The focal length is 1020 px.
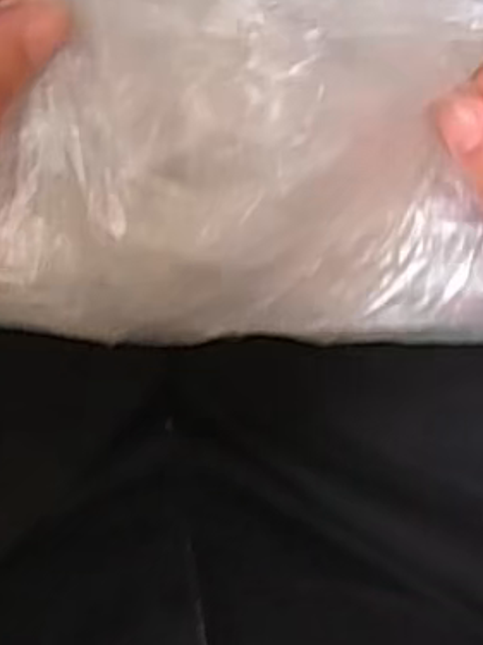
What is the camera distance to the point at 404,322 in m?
0.312

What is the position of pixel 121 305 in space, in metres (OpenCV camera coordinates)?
(-0.034, -0.005, 0.286)

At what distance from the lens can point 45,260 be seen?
278 mm

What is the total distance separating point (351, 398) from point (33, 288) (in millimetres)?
147

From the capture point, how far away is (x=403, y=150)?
0.285m

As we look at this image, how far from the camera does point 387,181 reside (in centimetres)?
28.7

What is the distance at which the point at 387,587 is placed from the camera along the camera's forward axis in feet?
1.182

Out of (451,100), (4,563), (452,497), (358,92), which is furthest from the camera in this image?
(452,497)

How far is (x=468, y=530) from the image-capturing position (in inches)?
14.86

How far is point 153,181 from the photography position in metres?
0.258

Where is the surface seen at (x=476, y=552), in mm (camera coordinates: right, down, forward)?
(85, 83, 376)

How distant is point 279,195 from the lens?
0.846 ft

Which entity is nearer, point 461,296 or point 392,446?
point 461,296

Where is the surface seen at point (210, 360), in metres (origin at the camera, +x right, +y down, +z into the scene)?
(-0.013, 0.015, 0.410)

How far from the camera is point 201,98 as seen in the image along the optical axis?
0.809 ft

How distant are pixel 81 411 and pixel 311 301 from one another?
12.3cm

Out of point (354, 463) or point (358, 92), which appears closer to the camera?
point (358, 92)

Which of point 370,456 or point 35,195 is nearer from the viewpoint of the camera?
point 35,195

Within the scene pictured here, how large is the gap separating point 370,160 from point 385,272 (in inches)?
1.65

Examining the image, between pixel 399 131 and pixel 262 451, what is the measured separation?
0.498 ft

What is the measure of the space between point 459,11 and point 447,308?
0.300 ft

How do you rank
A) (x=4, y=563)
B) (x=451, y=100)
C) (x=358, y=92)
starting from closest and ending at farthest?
(x=358, y=92) → (x=451, y=100) → (x=4, y=563)

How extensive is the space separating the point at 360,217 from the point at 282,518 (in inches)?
5.10
